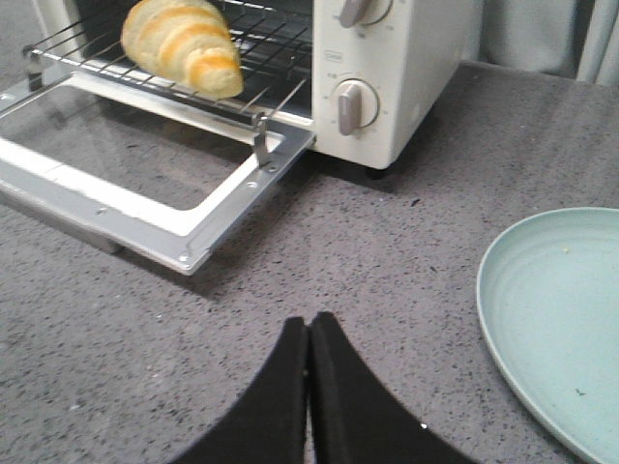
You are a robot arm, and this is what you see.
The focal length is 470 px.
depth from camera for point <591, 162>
About 42.8cm

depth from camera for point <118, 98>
About 43.7cm

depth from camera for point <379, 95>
About 33.1cm

